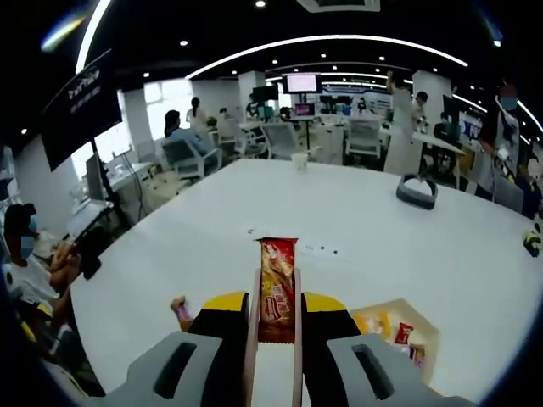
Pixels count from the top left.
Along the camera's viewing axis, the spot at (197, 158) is 70.4 in out.
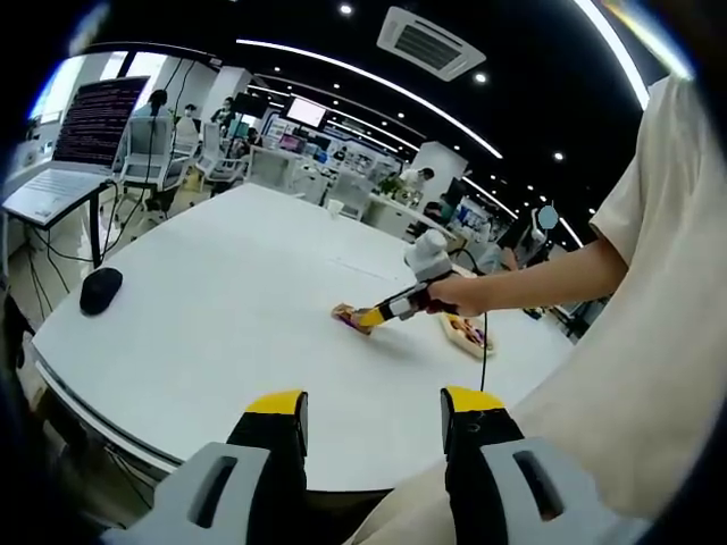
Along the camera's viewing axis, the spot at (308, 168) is 103.0 in out.
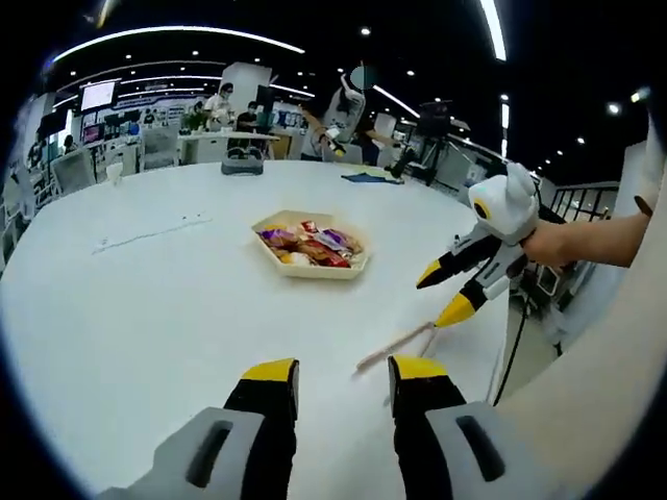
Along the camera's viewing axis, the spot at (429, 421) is 2.1 in out.
